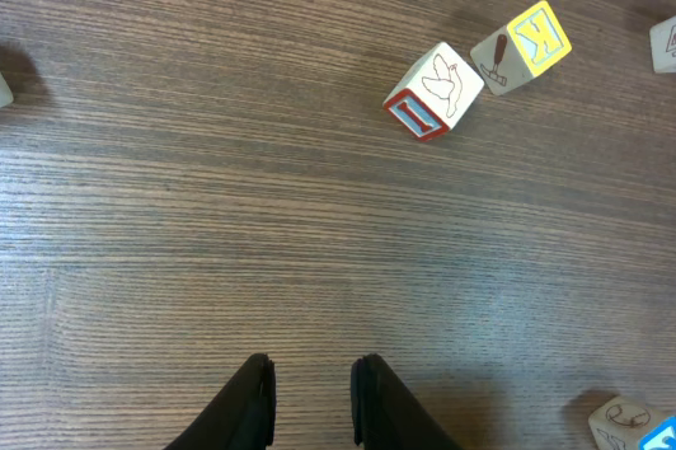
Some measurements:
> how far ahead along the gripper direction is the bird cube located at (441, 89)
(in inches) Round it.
5 in
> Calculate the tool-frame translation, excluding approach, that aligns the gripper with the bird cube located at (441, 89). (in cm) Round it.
6 cm to the right / 5 cm up
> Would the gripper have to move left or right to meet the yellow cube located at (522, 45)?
right
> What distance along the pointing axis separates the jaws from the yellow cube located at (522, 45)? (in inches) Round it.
6 in
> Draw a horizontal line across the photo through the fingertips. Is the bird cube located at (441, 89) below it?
no
